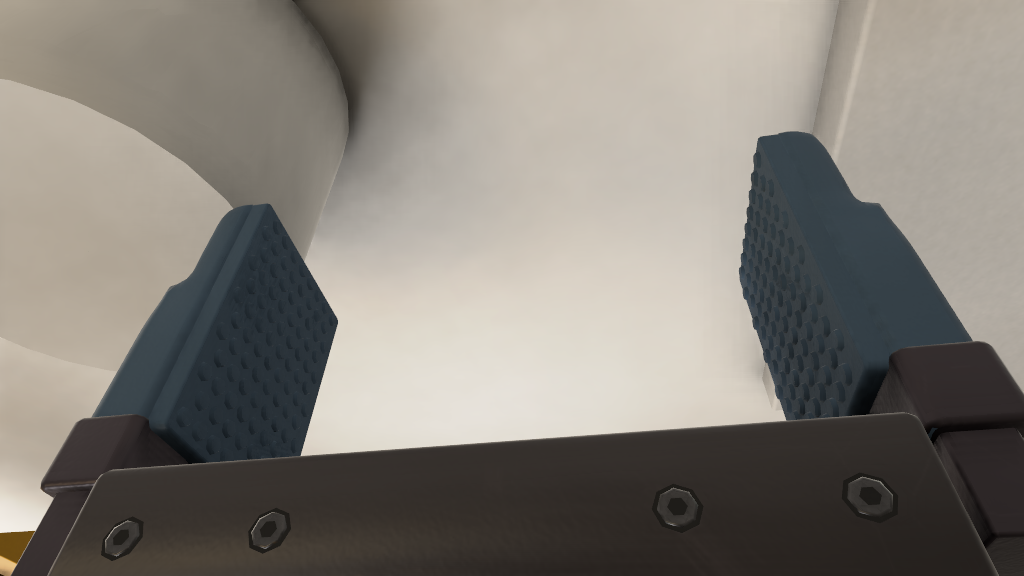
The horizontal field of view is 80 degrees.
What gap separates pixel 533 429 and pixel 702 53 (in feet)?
0.817

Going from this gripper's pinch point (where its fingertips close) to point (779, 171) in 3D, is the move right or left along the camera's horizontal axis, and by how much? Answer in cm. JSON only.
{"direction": "right", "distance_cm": 4.4}

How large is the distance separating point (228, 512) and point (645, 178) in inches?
8.10

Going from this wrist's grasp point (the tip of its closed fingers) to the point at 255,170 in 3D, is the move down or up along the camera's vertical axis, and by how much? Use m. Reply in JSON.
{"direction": "up", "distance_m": 0.020}

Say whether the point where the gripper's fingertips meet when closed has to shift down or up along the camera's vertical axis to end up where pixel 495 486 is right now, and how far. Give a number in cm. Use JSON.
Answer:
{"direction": "down", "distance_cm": 3.1}

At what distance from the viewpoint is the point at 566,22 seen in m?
0.199

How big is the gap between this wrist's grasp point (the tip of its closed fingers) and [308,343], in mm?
50

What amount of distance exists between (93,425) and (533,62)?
0.169m

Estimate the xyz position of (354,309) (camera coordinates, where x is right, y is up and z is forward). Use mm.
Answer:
(-78, -11, 303)

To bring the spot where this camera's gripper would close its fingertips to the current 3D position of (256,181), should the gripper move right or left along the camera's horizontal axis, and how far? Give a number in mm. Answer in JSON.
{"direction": "left", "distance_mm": 65}

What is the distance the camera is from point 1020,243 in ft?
0.771

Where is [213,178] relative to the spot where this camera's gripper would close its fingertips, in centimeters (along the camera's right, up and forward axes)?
(-7.1, 1.6, 1.2)

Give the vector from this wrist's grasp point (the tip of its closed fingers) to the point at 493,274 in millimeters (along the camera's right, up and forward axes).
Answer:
(-10, -4, 153)

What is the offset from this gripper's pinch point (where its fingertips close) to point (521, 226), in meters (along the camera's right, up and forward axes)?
(0.003, 0.017, 0.131)

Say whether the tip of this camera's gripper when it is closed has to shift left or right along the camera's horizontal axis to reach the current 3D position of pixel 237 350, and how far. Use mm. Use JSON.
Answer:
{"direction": "left", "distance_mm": 49}

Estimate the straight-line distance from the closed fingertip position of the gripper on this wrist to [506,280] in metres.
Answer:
0.155

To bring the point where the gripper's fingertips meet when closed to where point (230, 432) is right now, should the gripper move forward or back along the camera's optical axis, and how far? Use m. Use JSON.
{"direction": "back", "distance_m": 0.029}

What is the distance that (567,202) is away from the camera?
0.828ft

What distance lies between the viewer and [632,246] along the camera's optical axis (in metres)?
0.269

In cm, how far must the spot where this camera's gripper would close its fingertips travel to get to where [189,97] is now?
8.5
